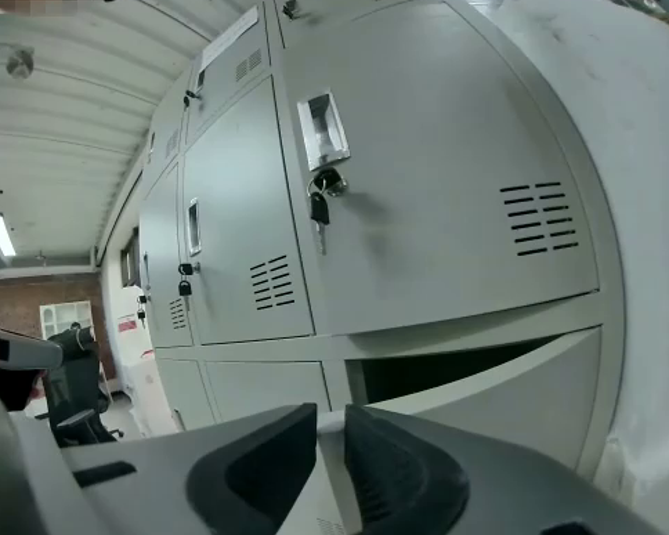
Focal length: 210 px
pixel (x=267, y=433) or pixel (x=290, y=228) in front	Pixel (x=267, y=433).
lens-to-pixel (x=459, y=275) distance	0.158 m.
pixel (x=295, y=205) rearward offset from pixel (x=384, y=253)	0.067 m.
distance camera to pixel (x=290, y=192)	0.252 m.
